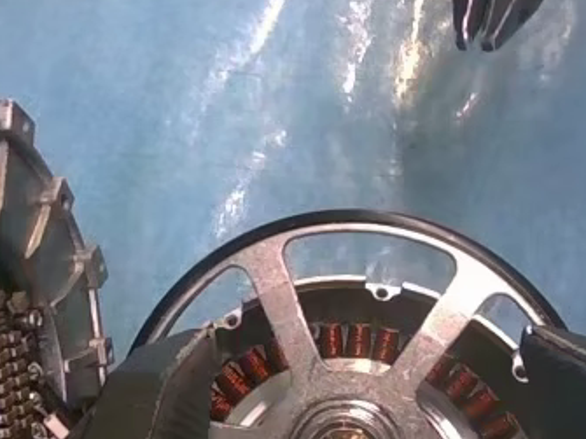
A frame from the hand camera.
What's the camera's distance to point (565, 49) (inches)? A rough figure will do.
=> It's roughly 9 inches from the lens.
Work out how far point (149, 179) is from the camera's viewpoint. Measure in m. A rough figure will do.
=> Depth: 0.21 meters.
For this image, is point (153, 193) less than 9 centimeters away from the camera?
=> no
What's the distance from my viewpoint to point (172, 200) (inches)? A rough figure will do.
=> 8 inches from the camera.
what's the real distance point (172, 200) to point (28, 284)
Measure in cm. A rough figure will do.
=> Around 9 centimeters, point to point.
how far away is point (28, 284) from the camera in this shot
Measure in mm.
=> Its depth is about 117 millimeters.
